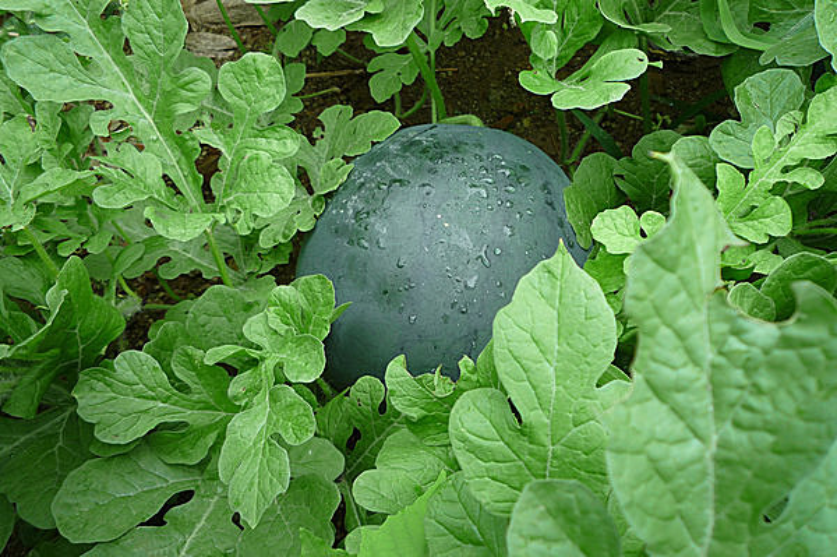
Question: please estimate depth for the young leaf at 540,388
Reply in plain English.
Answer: I'd say 634mm.

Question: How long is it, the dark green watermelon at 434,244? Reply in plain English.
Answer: It's 245mm long.

